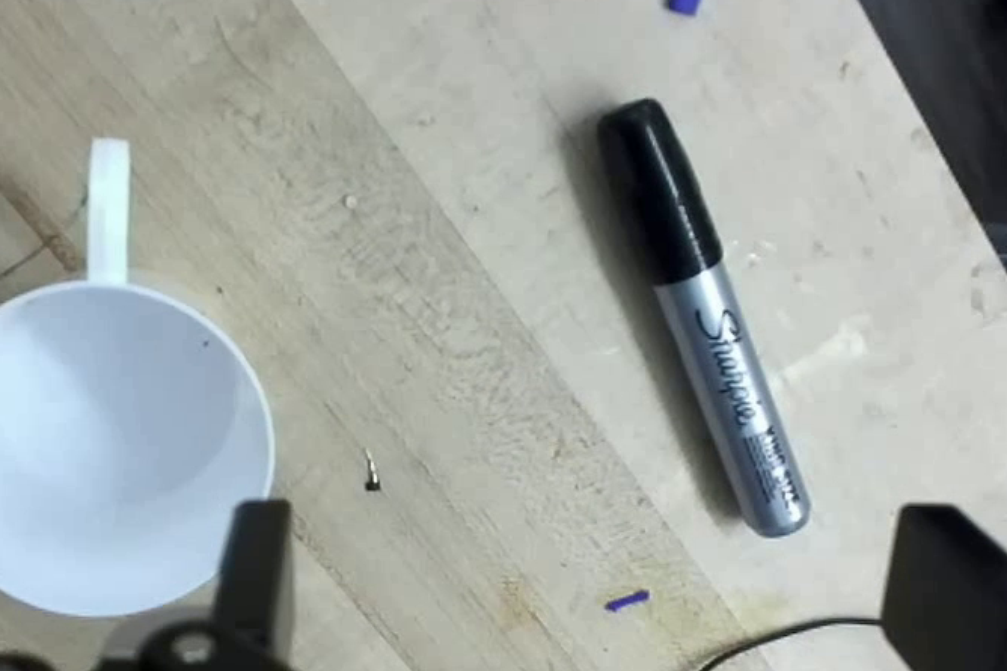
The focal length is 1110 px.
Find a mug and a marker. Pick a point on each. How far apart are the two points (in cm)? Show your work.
Mug: pixel (95, 425), depth ≈ 30.6 cm
Marker: pixel (651, 177), depth ≈ 30.6 cm
Gap in the image plane ≈ 16.8 cm
Depth gap = 30.6 − 30.6 = 0.0 cm
Total distance = √(gap in the image plane² + depth gap²) = √(16.8² + 0.0²) = 16.8 cm
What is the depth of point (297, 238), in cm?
31.1
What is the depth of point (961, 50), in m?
1.261
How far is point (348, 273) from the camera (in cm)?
31.5
